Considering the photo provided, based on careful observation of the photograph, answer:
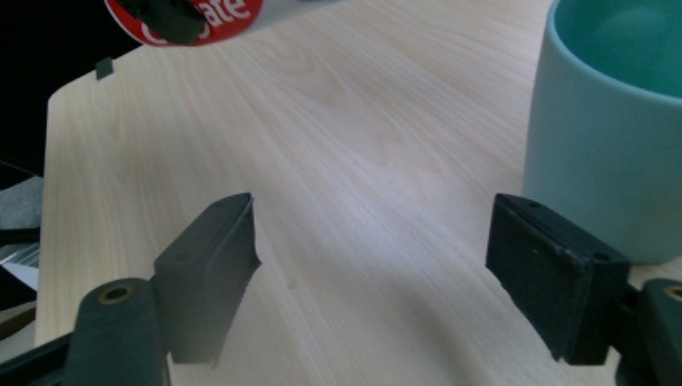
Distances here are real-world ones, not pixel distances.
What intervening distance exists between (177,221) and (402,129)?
0.170 metres

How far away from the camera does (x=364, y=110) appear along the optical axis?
26.5 centimetres

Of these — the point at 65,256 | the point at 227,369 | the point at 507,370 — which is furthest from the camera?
the point at 65,256

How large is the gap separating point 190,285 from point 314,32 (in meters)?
0.341

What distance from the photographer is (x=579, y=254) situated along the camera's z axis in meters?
0.068

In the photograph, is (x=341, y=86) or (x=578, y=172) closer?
(x=578, y=172)

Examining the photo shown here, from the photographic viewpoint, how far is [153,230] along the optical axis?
24.5 cm

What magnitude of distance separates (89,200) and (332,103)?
0.701 ft

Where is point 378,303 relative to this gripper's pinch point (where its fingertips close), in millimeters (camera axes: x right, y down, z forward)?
(10, 49, 62)

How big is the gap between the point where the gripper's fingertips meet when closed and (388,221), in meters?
0.092

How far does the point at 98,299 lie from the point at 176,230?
0.192m

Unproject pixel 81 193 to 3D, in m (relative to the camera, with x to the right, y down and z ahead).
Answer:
(-0.218, 0.001, 0.292)

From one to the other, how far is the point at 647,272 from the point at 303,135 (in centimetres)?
21.3

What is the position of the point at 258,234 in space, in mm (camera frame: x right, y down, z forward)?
(-52, 26, 220)

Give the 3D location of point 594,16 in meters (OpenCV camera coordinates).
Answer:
(0.102, -0.070, 0.139)

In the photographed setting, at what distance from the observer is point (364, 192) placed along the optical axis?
21.9cm

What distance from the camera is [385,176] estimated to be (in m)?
0.222

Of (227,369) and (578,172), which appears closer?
(578,172)

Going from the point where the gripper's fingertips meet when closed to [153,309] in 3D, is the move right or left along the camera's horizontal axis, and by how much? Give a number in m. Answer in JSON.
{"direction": "left", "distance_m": 0.041}

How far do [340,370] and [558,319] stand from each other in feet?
0.371

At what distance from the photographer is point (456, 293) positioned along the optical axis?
0.168m

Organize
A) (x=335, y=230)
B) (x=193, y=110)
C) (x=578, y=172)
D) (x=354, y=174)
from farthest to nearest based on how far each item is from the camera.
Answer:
(x=193, y=110)
(x=354, y=174)
(x=335, y=230)
(x=578, y=172)

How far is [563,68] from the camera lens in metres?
0.106

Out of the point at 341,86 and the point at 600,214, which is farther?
the point at 341,86

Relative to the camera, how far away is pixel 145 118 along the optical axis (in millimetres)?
340

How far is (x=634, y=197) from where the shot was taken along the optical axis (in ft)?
0.375

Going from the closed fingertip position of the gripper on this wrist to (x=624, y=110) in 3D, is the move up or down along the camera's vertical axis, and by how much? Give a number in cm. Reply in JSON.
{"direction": "up", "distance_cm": 2.9}
